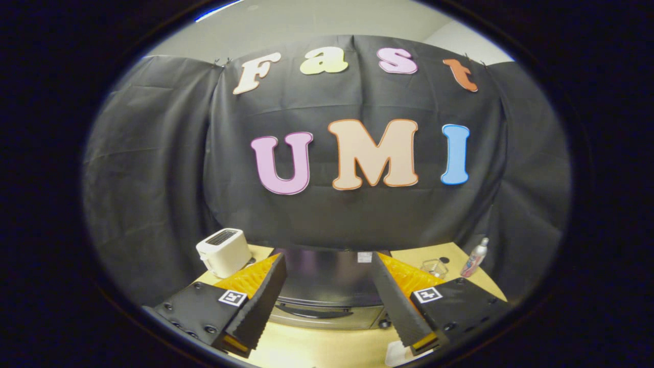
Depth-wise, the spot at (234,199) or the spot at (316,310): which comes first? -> spot at (316,310)
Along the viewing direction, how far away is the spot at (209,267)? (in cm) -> 44.8
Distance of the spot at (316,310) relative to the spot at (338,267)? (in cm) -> 14.1
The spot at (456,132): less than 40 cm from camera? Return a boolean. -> false
